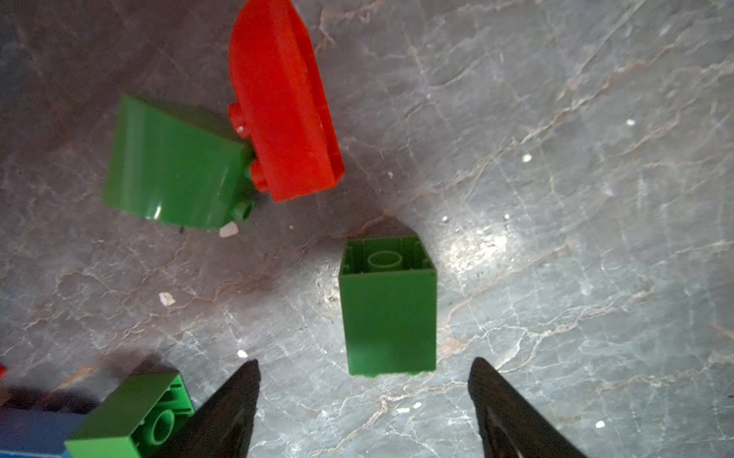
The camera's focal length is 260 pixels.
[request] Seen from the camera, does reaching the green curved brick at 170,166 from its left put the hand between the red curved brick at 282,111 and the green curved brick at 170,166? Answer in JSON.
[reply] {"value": "no"}
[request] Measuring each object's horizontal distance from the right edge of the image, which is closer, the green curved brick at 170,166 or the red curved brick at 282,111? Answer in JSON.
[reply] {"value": "the red curved brick"}
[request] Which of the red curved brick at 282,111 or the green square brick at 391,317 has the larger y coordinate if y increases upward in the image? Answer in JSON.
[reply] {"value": "the red curved brick"}
